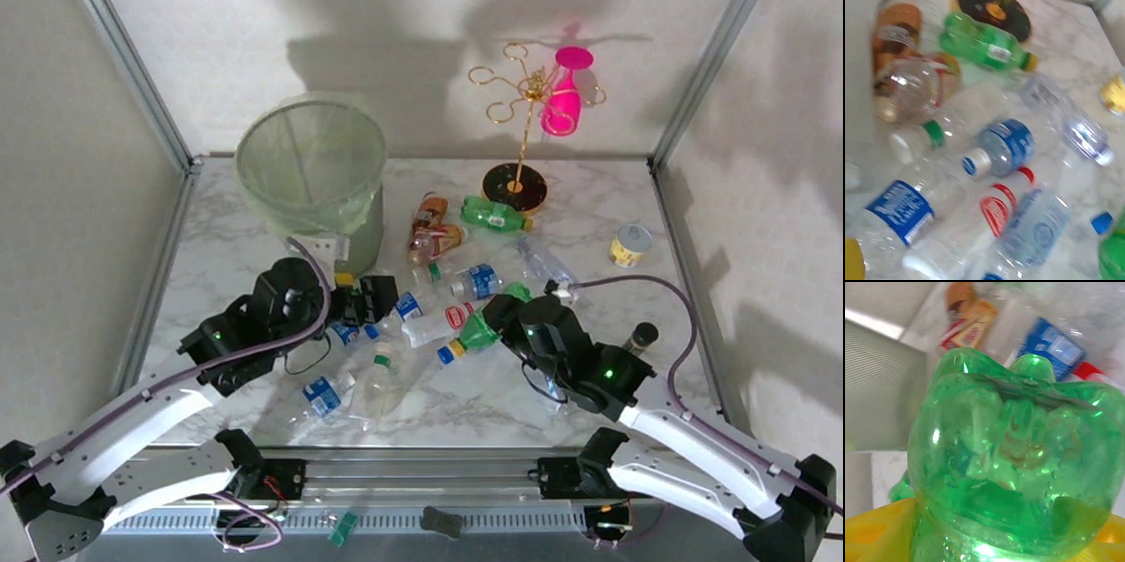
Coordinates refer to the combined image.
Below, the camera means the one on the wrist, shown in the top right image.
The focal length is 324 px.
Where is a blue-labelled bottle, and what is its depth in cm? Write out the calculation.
Position in the image: (900, 208)
Edges: (879, 194), (922, 234)
Span in pixels = sqrt((922 - 879)^2 + (234 - 194)^2) = 59 px
Actual span: about 5.5 cm
Distance from the camera = focal length * actual span / span in pixels = 324 * 5.5 / 59 = 30.2 cm
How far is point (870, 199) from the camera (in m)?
0.345
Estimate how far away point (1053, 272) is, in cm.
41.7
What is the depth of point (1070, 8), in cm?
75.6
